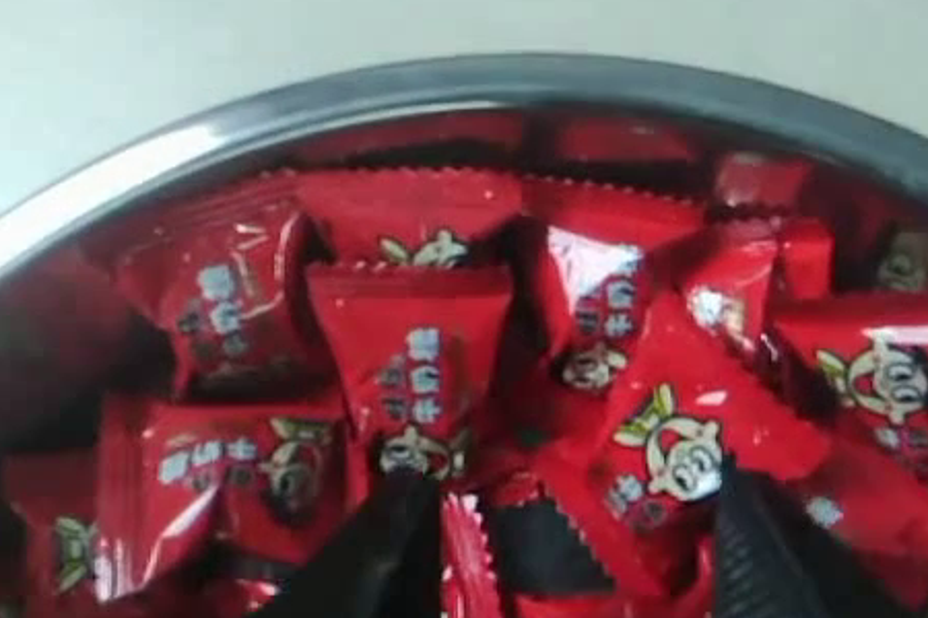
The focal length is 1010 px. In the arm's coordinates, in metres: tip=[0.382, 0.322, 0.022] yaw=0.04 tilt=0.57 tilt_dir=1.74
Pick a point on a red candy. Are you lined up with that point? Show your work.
Red candy: at (396, 217)
Where the gripper would land: (587, 534)
Offset right in the image ≈ -0.026 m
Offset up in the image ≈ 0.042 m
Image right, in the arm's axes = (cos(yaw), sin(yaw)) = (cos(0.04), sin(0.04)) = (0.999, 0.040)
Image up, in the arm's axes = (-sin(yaw), cos(yaw)) = (-0.040, 0.999)
Move = offset right × image right + offset up × image up = -0.026 × (0.999, 0.040) + 0.042 × (-0.040, 0.999) = (-0.028, 0.041) m
New position = tip + move = (0.382, 0.322) + (-0.028, 0.041) = (0.354, 0.363) m
Length of the move = √((-0.028)² + 0.041²) = 0.050 m
Lined up (within 0.02 m)? 0.050 ≥ 0.02, so no
